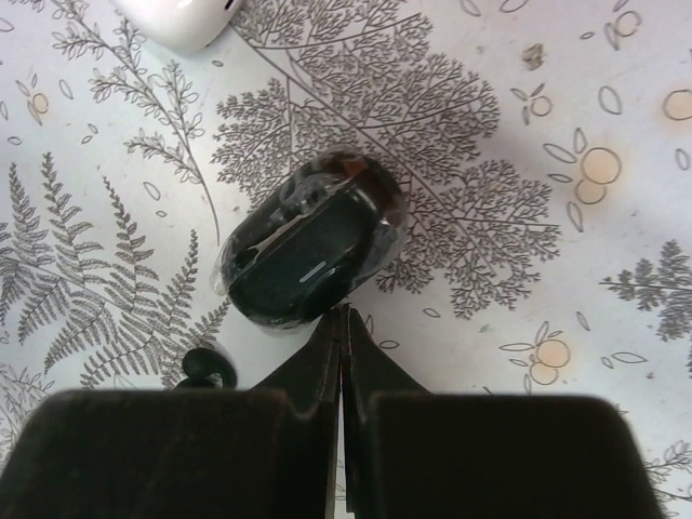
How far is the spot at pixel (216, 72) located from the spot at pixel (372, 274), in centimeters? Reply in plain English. distance from the spot at pixel (216, 72) to the spot at pixel (372, 274) is roughly 9 centimeters
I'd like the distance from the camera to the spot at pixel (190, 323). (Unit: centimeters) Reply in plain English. From the lens, the spot at pixel (190, 323) is about 17 centimeters away.
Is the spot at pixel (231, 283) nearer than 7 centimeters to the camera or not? No.
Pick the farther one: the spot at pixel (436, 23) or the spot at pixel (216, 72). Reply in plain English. Between the spot at pixel (216, 72) and the spot at pixel (436, 23), the one that lies farther from the camera is the spot at pixel (216, 72).
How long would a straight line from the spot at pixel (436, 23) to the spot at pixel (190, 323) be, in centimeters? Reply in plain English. The distance separating the spot at pixel (436, 23) and the spot at pixel (190, 323) is roughly 14 centimeters.
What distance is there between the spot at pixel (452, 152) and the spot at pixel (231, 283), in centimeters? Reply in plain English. The segment joining the spot at pixel (452, 152) and the spot at pixel (231, 283) has a length of 8 centimeters.
